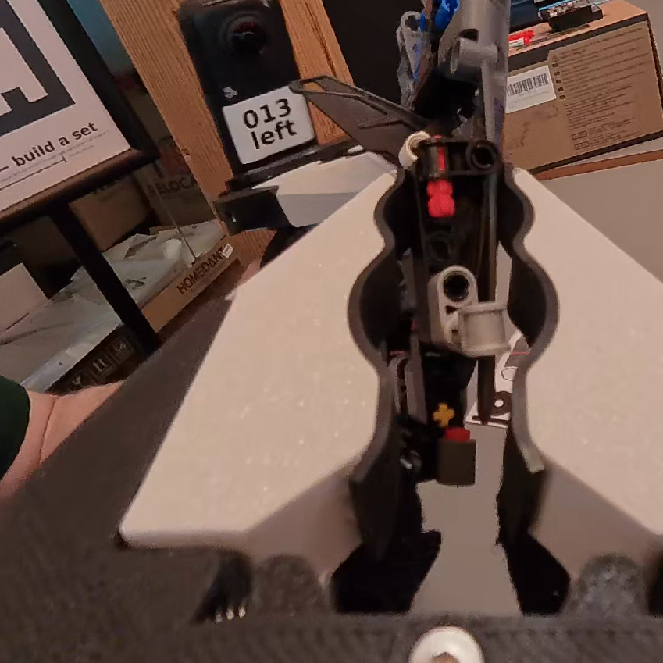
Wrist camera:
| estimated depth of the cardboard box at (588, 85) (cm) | 64 |
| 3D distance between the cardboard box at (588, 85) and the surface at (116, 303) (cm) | 64 |
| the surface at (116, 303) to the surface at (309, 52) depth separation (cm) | 14 |
